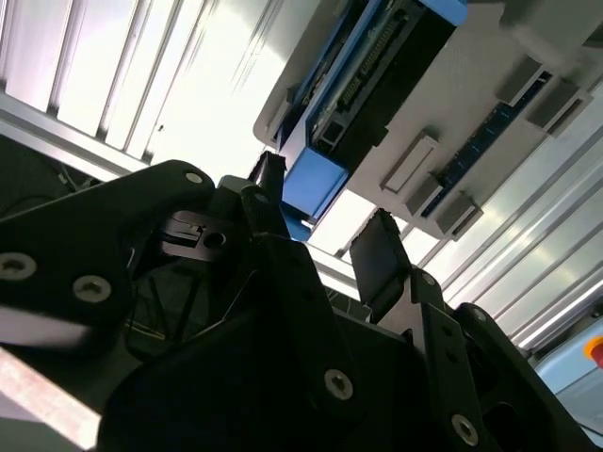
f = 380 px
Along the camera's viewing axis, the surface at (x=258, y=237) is 9 cm out.
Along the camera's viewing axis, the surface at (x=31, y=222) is 7 cm out.
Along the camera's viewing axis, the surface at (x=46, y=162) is 117 cm out.
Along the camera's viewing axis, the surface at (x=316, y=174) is 16 cm out.
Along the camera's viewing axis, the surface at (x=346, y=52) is 17 cm out.
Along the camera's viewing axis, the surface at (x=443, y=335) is 9 cm out.
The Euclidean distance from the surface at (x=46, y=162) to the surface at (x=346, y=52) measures 131 cm.
